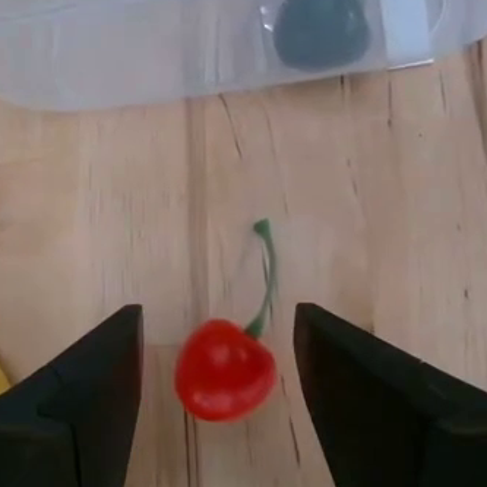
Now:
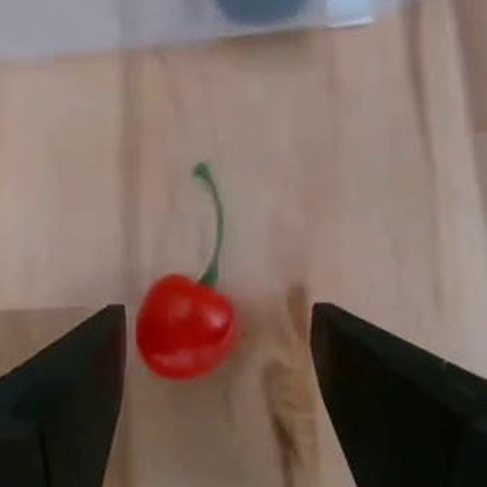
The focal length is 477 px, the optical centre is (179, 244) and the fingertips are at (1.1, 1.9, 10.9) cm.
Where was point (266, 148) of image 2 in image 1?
[328, 191]
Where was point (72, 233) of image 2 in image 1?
[140, 273]
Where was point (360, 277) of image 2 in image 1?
[426, 318]
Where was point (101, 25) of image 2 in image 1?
[164, 75]
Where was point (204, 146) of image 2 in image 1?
[266, 190]
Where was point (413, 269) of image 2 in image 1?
[483, 310]
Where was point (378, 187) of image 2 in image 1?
[443, 228]
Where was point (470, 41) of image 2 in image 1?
out of view
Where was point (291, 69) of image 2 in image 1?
[353, 111]
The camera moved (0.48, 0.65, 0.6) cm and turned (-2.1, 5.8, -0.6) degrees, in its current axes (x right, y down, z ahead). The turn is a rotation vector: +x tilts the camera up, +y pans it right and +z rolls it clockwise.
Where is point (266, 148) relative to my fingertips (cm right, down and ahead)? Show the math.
Same point in image 1: (328, 191)
Lens distortion: small
Without the rotation = (328, 191) rotated by (2.1, -5.8, 0.6) degrees = (278, 176)
Parallax in y = 176 - 148 = 28 px
Pixels from centre = 176 - 244 = -68 px
Depth = (focal length * move down - pixels from centre * move ahead) / parallax = (477 * 0.65 - (-68) * 0.6) / 28 = (310.05 - (-40.8)) / 28 = 350.85 / 28 = 12.5 cm
Right of the camera = (x - centre x) * depth / focal length = (266 - 179) * 12.5 / 477 = 2.3 cm
Down from the camera = (y - centre y) * depth / focal length = (148 - 244) * 12.5 / 477 = -2.5 cm
Offset = (right, down, depth) - fingertips = (2.3, -2.5, 12.5) - (1.1, 1.9, 10.9) = (1.2, -4.4, 1.6) cm
Between the fingers? no
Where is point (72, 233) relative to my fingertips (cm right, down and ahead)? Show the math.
Same point in image 1: (140, 273)
Lens distortion: small
Without the rotation = (140, 273) rotated by (2.1, -5.8, 0.6) degrees = (91, 255)
Parallax in y = 255 - 233 = 22 px
Pixels from centre = 255 - 244 = 11 px
Depth = (focal length * move down - pixels from centre * move ahead) / parallax = (477 * 0.65 - 11 * 0.6) / 22 = (310.05 - 6.6) / 22 = 303.45 / 22 = 13.8 cm
Right of the camera = (x - centre x) * depth / focal length = (72 - 179) * 13.8 / 477 = -3.1 cm
Down from the camera = (y - centre y) * depth / focal length = (233 - 244) * 13.8 / 477 = -0.3 cm
Offset = (right, down, depth) - fingertips = (-3.1, -0.3, 13.8) - (1.1, 1.9, 10.9) = (-4.2, -2.2, 2.9) cm
Between the fingers? no
